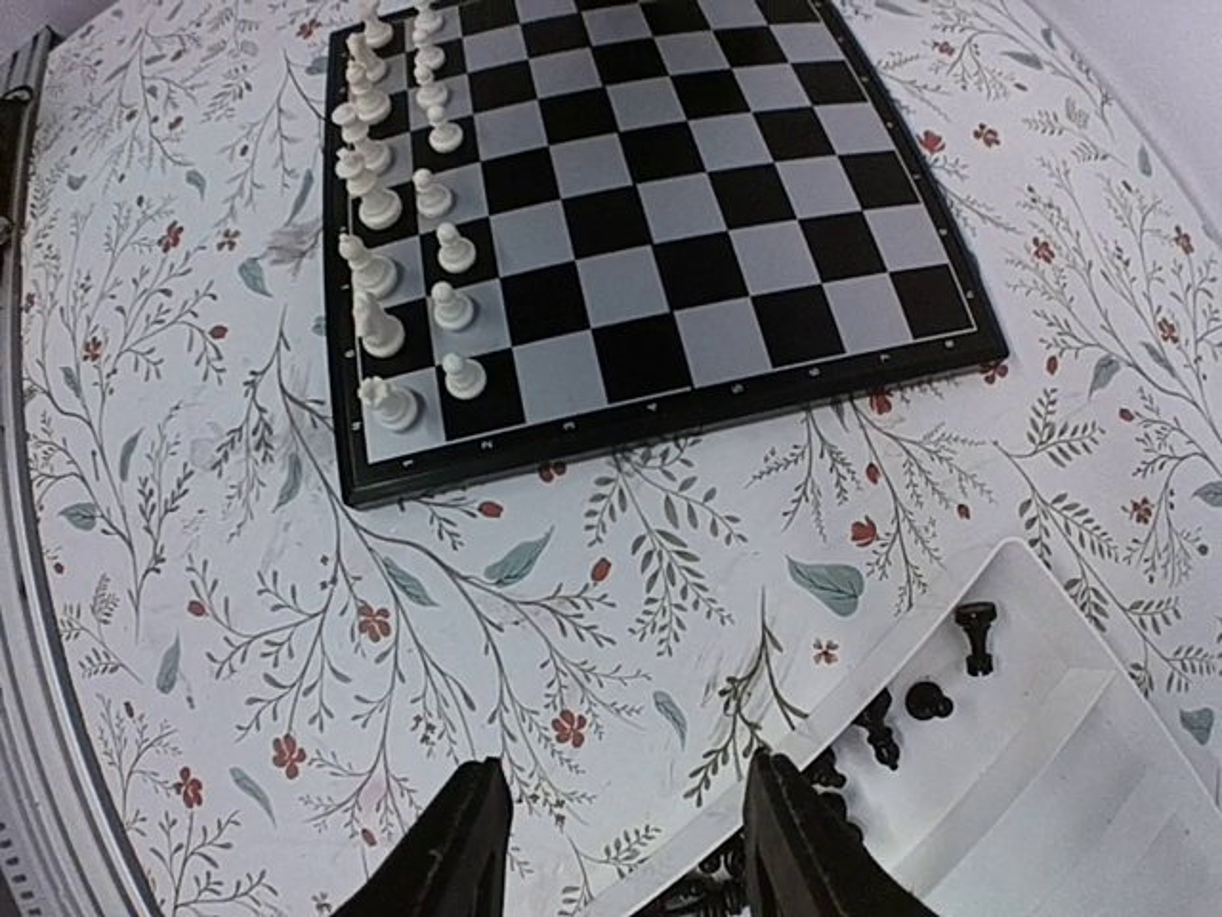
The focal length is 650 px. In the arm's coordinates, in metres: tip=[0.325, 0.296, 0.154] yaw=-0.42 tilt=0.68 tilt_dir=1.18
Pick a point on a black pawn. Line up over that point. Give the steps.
Black pawn: pixel (927, 702)
Spot straight below the gripper: (632, 684)
Offset right in the image: about 0.115 m
Offset up in the image: about -0.015 m
Image right, in the arm's axes = (cos(yaw), sin(yaw)) = (cos(-0.42), sin(-0.42)) = (0.913, -0.408)
Image up, in the arm's axes = (-sin(yaw), cos(yaw)) = (0.408, 0.913)
Move = offset right * image right + offset up * image up = 0.115 * (0.913, -0.408) + (-0.015) * (0.408, 0.913) = (0.099, -0.061) m
New position = tip + move = (0.325, 0.296) + (0.099, -0.061) = (0.424, 0.235) m
Distance to move = sqrt(0.099^2 + (-0.061)^2) = 0.116 m
Already lined up (within 0.02 m)? 0.116 >= 0.02, so no
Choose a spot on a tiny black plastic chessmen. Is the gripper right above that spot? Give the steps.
Tiny black plastic chessmen: pixel (978, 616)
Spot straight below the gripper: (632, 684)
Offset right in the image: about 0.138 m
Offset up in the image: about 0.017 m
Image right, in the arm's axes = (cos(yaw), sin(yaw)) = (cos(-0.42), sin(-0.42)) = (0.913, -0.408)
Image up, in the arm's axes = (-sin(yaw), cos(yaw)) = (0.408, 0.913)
Move = offset right * image right + offset up * image up = 0.138 * (0.913, -0.408) + 0.017 * (0.408, 0.913) = (0.133, -0.041) m
New position = tip + move = (0.325, 0.296) + (0.133, -0.041) = (0.458, 0.255) m
Distance to move = sqrt(0.133^2 + (-0.041)^2) = 0.139 m
Lined up (within 0.02 m)? 0.139 >= 0.02, so no
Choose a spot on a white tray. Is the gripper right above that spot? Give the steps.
White tray: pixel (1051, 801)
Spot straight below the gripper: (632, 684)
Offset right in the image: about 0.181 m
Offset up in the image: about -0.072 m
Image right, in the arm's axes = (cos(yaw), sin(yaw)) = (cos(-0.42), sin(-0.42)) = (0.913, -0.408)
Image up, in the arm's axes = (-sin(yaw), cos(yaw)) = (0.408, 0.913)
Move = offset right * image right + offset up * image up = 0.181 * (0.913, -0.408) + (-0.072) * (0.408, 0.913) = (0.136, -0.140) m
New position = tip + move = (0.325, 0.296) + (0.136, -0.140) = (0.461, 0.156) m
Distance to move = sqrt(0.136^2 + (-0.140)^2) = 0.195 m
Lined up (within 0.02 m)? 0.195 >= 0.02, so no
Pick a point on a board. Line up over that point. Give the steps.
Board: pixel (701, 211)
Spot straight below the gripper: (632, 684)
Offset right in the image: about 0.035 m
Offset up in the image: about 0.189 m
Image right, in the arm's axes = (cos(yaw), sin(yaw)) = (cos(-0.42), sin(-0.42)) = (0.913, -0.408)
Image up, in the arm's axes = (-sin(yaw), cos(yaw)) = (0.408, 0.913)
Move = offset right * image right + offset up * image up = 0.035 * (0.913, -0.408) + 0.189 * (0.408, 0.913) = (0.109, 0.158) m
New position = tip + move = (0.325, 0.296) + (0.109, 0.158) = (0.434, 0.454) m
Distance to move = sqrt(0.109^2 + 0.158^2) = 0.192 m
Already lined up (within 0.02 m)? 0.192 >= 0.02, so no
